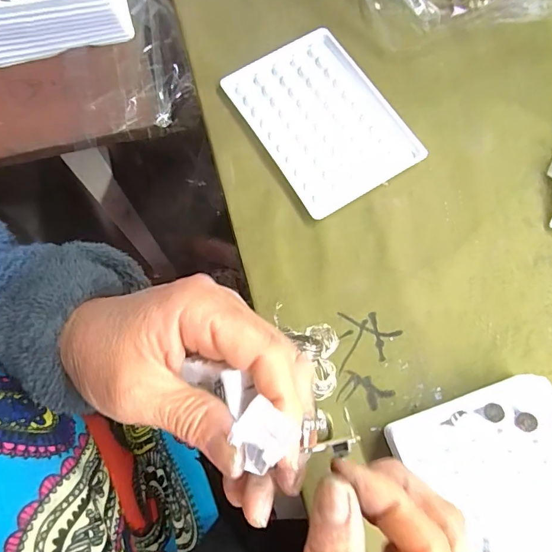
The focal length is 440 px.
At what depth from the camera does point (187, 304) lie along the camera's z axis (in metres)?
0.180

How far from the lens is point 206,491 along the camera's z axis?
36.3 cm

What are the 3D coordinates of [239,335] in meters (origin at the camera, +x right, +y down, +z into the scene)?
(-0.014, 0.023, 0.174)

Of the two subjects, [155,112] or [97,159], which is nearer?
[155,112]

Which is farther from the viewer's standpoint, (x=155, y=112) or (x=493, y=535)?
(x=155, y=112)

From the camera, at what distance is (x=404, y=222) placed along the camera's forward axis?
304mm

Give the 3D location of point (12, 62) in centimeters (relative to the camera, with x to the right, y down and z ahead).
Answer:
(-23.0, -18.7, 37.7)

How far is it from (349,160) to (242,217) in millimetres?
87

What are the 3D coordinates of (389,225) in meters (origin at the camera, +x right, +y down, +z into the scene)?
(0.077, -0.034, 0.302)

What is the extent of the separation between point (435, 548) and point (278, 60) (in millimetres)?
316

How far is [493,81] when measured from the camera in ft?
1.109

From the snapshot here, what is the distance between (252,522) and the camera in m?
0.181

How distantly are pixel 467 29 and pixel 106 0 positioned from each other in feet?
0.919

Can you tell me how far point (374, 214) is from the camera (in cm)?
30.3

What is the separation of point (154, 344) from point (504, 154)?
0.281 m

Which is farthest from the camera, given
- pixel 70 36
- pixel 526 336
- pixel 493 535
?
pixel 70 36

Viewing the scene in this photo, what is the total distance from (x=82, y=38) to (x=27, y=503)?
0.354 meters

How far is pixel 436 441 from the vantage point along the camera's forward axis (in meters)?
0.253

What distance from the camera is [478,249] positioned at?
301mm

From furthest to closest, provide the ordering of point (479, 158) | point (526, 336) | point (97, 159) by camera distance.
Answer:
point (97, 159) > point (479, 158) > point (526, 336)

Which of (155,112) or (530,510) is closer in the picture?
(530,510)

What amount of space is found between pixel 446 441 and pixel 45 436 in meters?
0.216

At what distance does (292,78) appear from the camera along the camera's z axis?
333 mm
